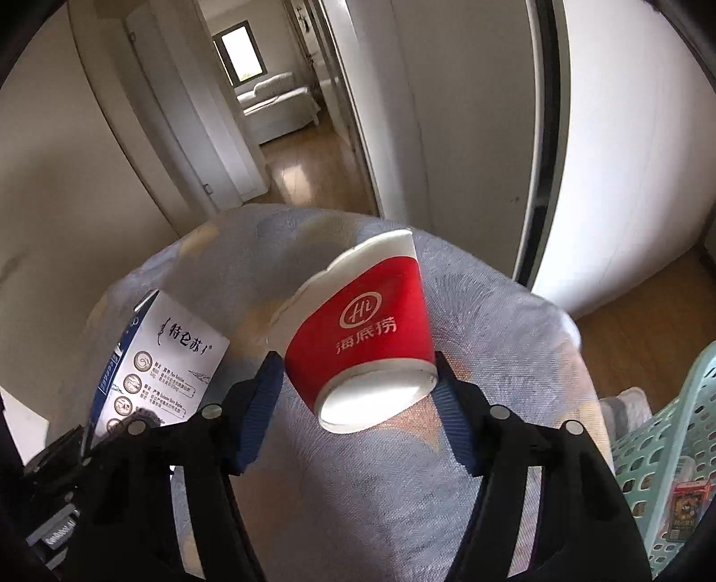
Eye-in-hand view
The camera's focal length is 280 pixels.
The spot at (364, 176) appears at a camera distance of 963 mm.
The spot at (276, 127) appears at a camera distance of 2894 mm.
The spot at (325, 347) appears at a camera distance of 103 mm.
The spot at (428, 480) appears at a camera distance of 95 mm.
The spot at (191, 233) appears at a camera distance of 267 mm.
